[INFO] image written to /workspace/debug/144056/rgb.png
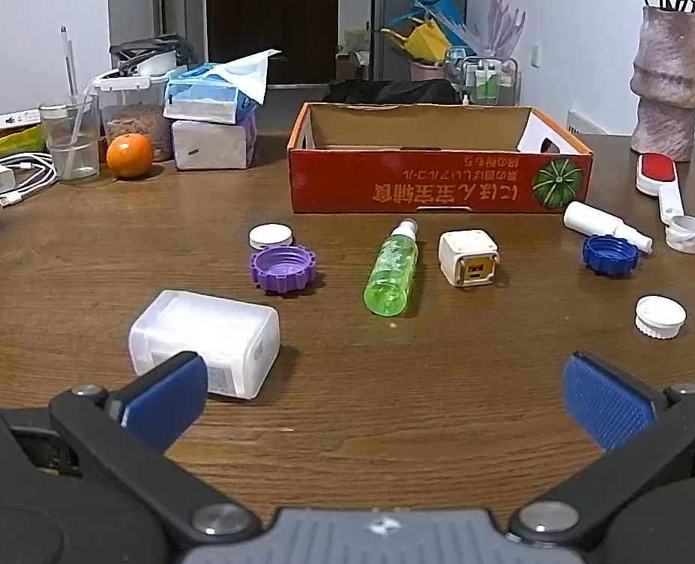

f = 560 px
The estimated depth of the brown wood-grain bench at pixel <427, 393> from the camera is 0.357 metres.
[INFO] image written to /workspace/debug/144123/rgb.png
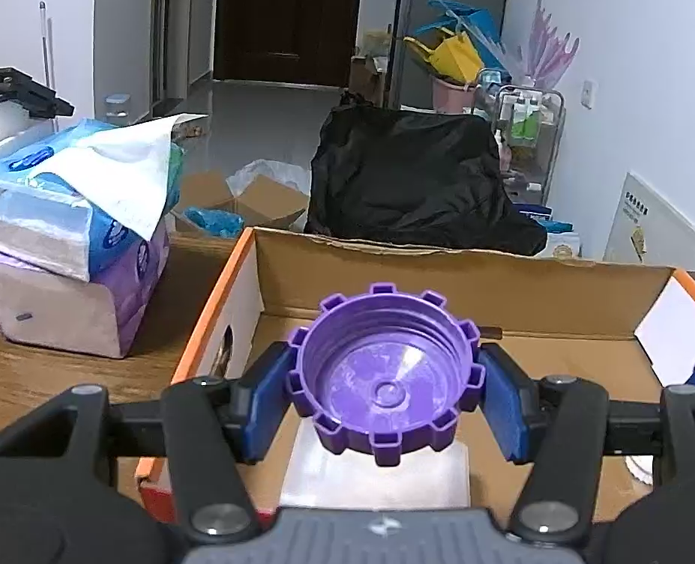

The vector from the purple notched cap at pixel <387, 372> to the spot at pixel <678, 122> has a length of 1.313 metres.
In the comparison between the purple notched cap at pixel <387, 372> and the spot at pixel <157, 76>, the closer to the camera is the purple notched cap at pixel <387, 372>.
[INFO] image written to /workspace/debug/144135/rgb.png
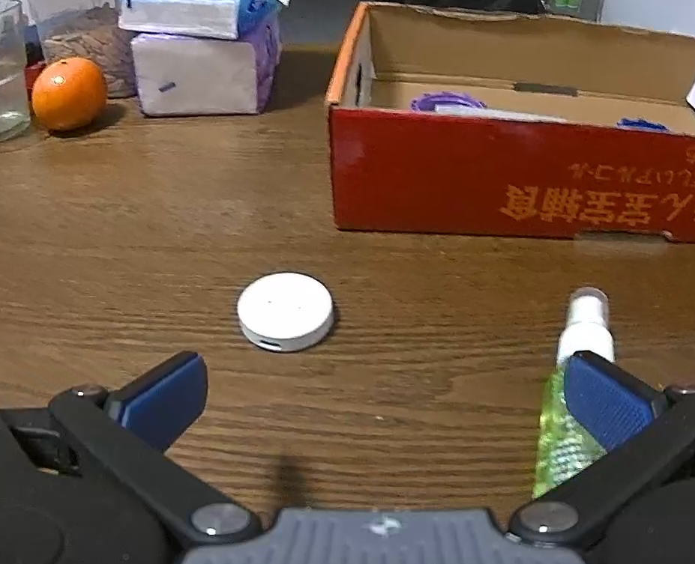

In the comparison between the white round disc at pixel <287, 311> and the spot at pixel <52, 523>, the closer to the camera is the spot at pixel <52, 523>.
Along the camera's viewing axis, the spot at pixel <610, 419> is 0.112 metres out.
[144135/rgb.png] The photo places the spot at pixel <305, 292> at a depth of 0.249 metres.
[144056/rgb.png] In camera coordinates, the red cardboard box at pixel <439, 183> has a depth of 0.578 metres.
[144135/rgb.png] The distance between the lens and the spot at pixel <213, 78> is 0.395 metres.
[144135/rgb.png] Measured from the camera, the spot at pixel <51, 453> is 0.091 metres away.
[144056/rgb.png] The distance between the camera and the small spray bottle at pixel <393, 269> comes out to 0.433 metres.
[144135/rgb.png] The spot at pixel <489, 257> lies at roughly 0.281 metres from the camera.
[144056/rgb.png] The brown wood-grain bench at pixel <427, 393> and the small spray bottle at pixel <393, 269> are 0.113 metres apart.
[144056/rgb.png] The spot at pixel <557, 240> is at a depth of 0.539 metres.
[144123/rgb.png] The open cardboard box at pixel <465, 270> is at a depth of 0.397 metres.
